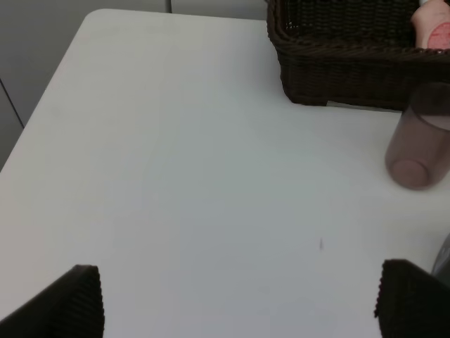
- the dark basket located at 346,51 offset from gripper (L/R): right by 122 millimetres
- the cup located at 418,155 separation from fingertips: 349 millimetres
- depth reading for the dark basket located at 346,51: 448 millimetres
